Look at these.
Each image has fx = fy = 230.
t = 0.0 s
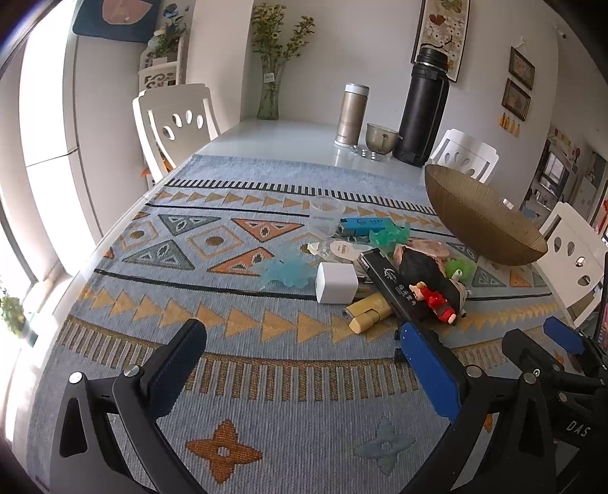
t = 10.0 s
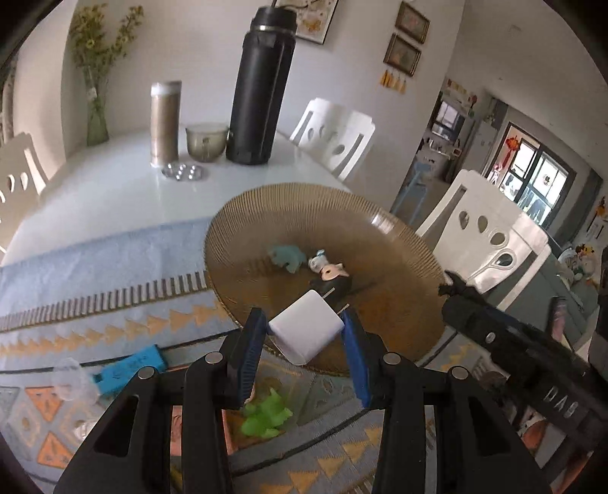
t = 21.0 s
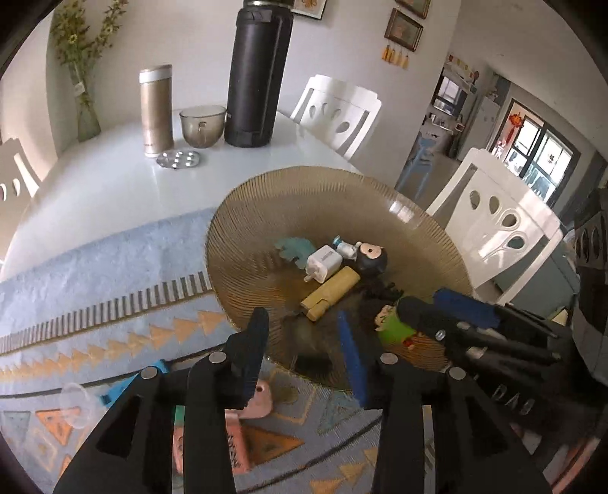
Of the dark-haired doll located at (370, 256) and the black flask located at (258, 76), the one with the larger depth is the black flask.
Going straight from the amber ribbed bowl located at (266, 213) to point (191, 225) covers 4.1 inches.
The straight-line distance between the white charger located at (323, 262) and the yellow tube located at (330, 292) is 1.3 inches.
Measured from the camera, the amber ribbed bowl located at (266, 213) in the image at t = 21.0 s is 10.2 inches away.
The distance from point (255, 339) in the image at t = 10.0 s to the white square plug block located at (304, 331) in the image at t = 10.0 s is 0.9 inches.
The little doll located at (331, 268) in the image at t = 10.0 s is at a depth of 10.3 inches.
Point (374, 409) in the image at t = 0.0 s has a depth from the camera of 4.9 inches.
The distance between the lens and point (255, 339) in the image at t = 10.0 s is 3.6 inches.
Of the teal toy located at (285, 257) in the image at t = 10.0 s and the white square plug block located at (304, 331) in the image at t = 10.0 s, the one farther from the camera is the teal toy.
